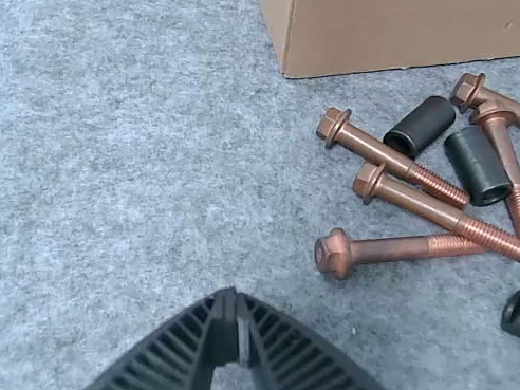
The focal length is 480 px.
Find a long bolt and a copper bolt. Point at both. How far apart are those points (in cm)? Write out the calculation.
Long bolt: pixel (373, 181), depth ≈ 20.3 cm
Copper bolt: pixel (335, 128), depth ≈ 22.0 cm
Offset across the image ≈ 2.9 cm
Depth offset = 22.0 − 20.3 = 1.7 cm
Total distance = √(offset across the image² + depth offset²) = √(2.9² + 1.7²) = 3.4 cm
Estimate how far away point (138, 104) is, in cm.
23.3
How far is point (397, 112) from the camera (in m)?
0.244
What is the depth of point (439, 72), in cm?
26.1
